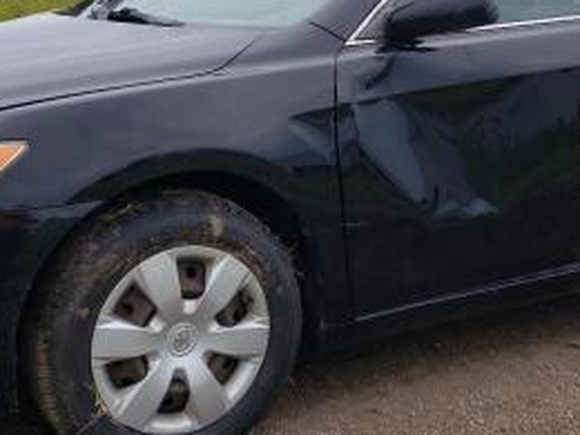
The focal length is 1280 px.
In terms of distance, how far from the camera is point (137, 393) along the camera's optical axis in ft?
10.8

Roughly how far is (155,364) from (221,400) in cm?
22

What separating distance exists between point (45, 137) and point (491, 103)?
4.42ft

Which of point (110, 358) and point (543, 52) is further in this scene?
point (543, 52)

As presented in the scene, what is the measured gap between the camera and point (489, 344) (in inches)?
172

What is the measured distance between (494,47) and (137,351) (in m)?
1.42

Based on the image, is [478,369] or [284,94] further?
[478,369]

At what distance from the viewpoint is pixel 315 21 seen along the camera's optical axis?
3639mm

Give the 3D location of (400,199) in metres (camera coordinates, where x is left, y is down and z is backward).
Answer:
(-0.31, -0.05, -3.63)

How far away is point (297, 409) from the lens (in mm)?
3841

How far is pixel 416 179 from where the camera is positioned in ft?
11.9

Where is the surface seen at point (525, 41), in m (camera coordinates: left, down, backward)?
(-0.72, -0.54, -3.88)

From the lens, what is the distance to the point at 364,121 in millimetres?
3563

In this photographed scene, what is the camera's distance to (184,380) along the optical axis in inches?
132

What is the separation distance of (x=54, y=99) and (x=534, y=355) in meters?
1.89

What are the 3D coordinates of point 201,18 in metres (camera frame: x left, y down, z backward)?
(0.27, -0.62, -3.95)

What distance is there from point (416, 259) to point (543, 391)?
634 mm

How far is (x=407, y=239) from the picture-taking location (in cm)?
365

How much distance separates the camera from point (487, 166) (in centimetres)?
376

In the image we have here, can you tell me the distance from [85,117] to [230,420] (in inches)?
35.6

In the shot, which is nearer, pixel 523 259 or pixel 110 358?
pixel 110 358
